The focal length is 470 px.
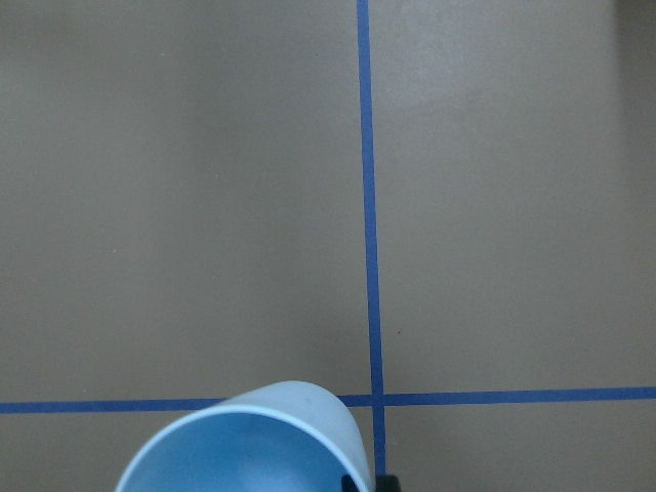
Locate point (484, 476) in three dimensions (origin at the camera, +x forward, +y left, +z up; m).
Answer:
(0.399, -0.132, -0.196)

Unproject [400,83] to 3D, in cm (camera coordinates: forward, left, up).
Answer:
(41.3, -6.3, 14.1)

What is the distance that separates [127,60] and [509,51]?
34.2 cm

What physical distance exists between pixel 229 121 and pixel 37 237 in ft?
0.68

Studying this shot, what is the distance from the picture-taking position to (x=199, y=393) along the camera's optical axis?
42.0 cm

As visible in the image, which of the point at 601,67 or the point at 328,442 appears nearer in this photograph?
the point at 328,442

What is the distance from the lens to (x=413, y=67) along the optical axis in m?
0.41

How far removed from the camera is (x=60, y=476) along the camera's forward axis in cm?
42.8

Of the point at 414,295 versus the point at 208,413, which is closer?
the point at 208,413

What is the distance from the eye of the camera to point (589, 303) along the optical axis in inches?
15.56

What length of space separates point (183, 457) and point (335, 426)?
63 mm

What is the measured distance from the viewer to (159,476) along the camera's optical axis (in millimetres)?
174

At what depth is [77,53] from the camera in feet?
1.44

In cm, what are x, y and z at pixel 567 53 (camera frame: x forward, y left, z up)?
(40.2, -20.4, 16.3)

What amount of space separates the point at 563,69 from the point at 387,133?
6.21 inches

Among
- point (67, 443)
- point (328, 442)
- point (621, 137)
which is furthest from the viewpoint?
point (67, 443)

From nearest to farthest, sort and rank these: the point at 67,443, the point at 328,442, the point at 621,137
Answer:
1. the point at 328,442
2. the point at 621,137
3. the point at 67,443

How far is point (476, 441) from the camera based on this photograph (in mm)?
400

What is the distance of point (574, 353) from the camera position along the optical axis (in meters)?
0.40

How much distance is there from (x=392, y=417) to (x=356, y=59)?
12.34 inches

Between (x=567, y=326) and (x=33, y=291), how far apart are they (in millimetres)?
474

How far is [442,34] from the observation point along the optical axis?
0.41 m
